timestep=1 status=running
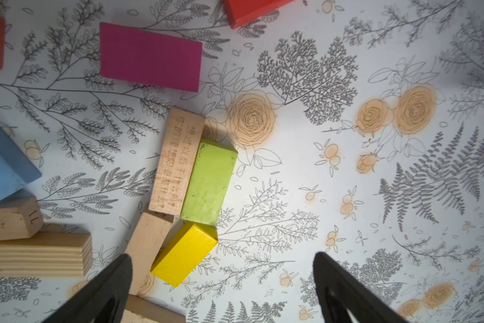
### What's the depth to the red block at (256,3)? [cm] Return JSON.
{"estimate_cm": 11.3}

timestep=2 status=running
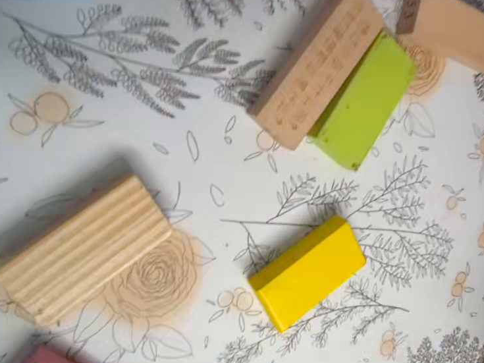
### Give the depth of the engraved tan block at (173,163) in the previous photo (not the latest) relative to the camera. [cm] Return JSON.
{"estimate_cm": 13.5}

